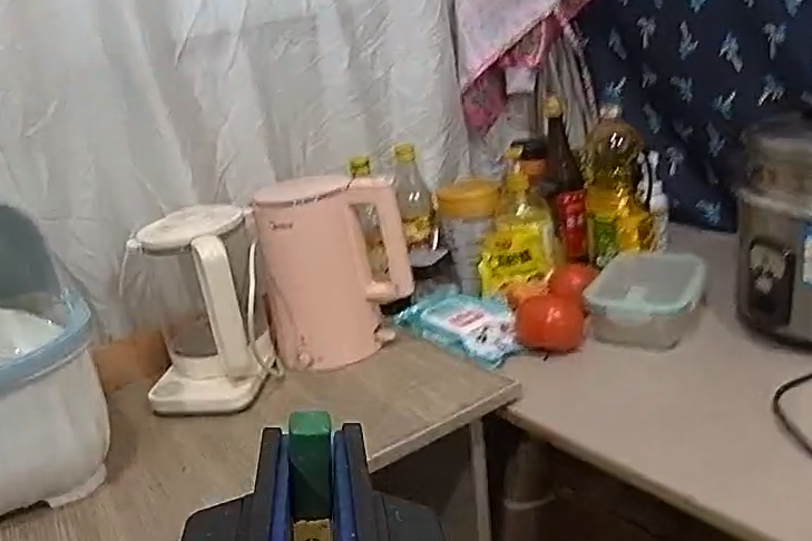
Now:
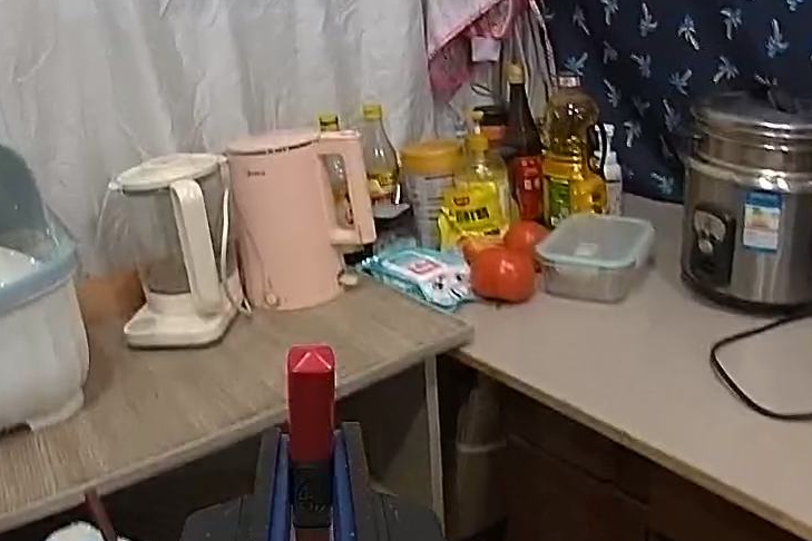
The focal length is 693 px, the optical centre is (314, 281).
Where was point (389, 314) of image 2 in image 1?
[429, 372]
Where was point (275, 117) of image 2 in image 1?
[303, 161]
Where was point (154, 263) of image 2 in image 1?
[178, 322]
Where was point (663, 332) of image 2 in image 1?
[720, 378]
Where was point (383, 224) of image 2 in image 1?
[421, 272]
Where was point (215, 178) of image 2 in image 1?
[239, 232]
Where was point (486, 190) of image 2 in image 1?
[528, 232]
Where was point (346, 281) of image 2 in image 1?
[384, 336]
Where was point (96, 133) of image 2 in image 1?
[112, 186]
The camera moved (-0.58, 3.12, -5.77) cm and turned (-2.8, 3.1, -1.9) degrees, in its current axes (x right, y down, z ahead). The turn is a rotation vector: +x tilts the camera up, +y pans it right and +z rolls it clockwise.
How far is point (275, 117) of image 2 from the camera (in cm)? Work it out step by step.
In image 1: (303, 161)
Lens distortion: small
Without the rotation = (303, 161) rotated by (2.8, -3.1, 1.9) degrees = (270, 125)
Parallax in y = 125 - 117 = 8 px, too small to triangulate
Depth by eye ≈ 111.0 cm
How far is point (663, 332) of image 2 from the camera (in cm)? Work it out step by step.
In image 1: (720, 378)
Lens distortion: too large to triangulate
Depth by eye ≈ 80.2 cm
